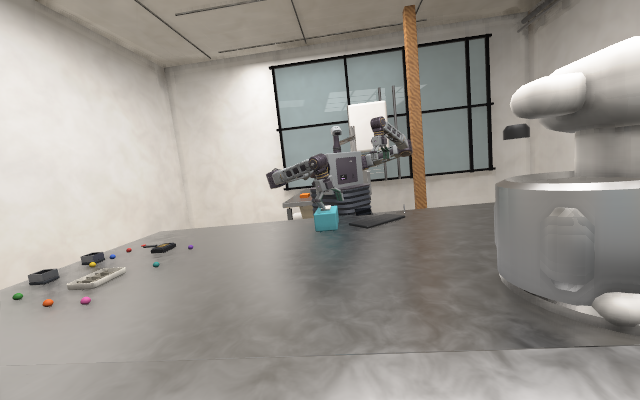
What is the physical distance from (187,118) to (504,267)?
492.6cm

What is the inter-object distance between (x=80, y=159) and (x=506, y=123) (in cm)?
546.6

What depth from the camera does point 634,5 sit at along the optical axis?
8.229 feet

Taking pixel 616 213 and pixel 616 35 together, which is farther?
pixel 616 35

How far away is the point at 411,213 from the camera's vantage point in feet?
5.08

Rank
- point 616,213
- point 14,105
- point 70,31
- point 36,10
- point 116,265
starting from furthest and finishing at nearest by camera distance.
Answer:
point 70,31 > point 36,10 > point 14,105 > point 116,265 > point 616,213

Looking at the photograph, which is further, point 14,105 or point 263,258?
point 14,105

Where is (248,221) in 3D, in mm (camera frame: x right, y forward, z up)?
(-1208, 4667, -363)

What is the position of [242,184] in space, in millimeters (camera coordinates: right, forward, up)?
(-1289, 4592, 258)

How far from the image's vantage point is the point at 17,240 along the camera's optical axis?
2304 millimetres

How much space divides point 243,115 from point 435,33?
3129 millimetres

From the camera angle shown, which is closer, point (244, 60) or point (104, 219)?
point (104, 219)

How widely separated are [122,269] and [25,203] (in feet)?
7.53

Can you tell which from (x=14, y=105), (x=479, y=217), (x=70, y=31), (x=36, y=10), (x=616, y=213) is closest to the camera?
(x=616, y=213)

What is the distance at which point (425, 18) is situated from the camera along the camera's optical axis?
3.76 m

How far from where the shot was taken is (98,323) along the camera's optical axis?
0.66 meters

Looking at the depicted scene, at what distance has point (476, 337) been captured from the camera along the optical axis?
1.542ft

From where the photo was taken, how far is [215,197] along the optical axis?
466.6 cm

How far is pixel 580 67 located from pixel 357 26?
3856mm

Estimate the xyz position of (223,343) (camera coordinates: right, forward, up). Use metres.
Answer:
(-0.185, 0.529, -0.275)

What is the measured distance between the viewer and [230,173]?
4.59 metres

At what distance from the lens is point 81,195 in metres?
2.89

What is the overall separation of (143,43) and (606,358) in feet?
15.71
